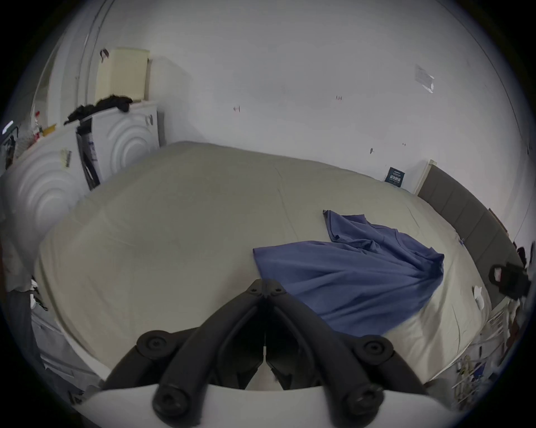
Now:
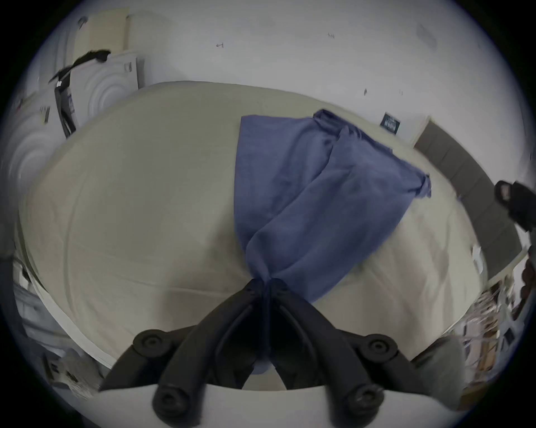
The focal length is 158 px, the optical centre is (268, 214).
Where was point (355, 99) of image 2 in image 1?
[361, 161]
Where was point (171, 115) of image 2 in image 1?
[201, 236]
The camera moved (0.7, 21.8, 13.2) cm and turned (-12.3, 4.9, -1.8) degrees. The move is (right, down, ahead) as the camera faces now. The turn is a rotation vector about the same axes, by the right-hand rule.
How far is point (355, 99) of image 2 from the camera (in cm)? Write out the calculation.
Same point in image 1: (361, 161)
Lens distortion: too large to triangulate
Estimated depth ≈ 77.5 cm
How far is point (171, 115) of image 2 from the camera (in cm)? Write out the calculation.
Same point in image 1: (201, 236)
Lens distortion: too large to triangulate
Estimated depth ≈ 29.9 cm
